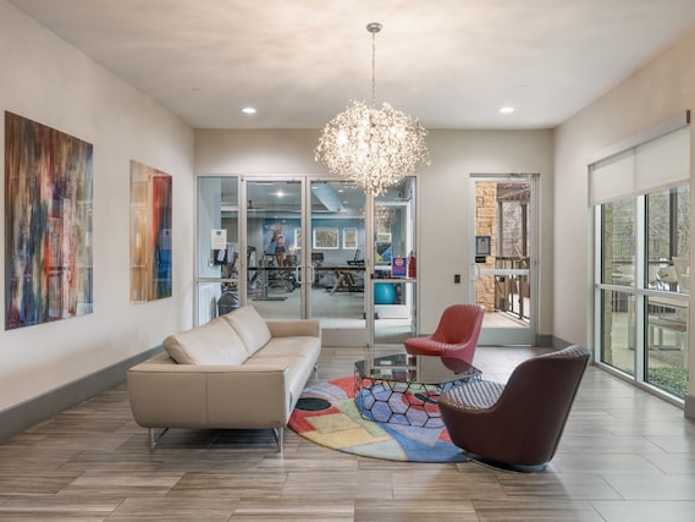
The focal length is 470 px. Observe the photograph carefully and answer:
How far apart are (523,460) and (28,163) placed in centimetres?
413

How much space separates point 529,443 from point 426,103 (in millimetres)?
4173

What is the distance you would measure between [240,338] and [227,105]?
3.09 m

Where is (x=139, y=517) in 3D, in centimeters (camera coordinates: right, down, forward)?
(-107, 133, 243)

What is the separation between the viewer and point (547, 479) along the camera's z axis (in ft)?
9.15

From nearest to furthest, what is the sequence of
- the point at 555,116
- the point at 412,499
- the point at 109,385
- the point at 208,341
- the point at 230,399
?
the point at 412,499, the point at 230,399, the point at 208,341, the point at 109,385, the point at 555,116

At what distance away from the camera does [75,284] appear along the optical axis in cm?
418

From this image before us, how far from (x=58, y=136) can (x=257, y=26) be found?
1.92 meters

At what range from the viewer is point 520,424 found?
2768mm

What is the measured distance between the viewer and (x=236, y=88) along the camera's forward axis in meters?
5.25

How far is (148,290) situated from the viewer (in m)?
5.53

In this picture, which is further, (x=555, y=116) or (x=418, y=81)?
(x=555, y=116)

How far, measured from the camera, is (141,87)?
5273mm

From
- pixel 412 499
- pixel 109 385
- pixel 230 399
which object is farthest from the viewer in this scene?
pixel 109 385

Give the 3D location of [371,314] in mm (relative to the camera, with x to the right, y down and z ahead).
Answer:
(370, 808, 6989)

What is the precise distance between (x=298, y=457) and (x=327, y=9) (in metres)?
3.24

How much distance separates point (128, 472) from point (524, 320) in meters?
5.71

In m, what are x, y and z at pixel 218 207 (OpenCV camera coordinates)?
(-1.96, -0.81, 7.10)

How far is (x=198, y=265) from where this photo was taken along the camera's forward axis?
23.0ft

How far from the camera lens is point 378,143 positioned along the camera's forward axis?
13.5 feet

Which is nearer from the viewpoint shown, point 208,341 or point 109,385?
point 208,341

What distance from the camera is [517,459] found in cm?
284

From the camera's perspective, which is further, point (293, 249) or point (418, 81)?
point (293, 249)
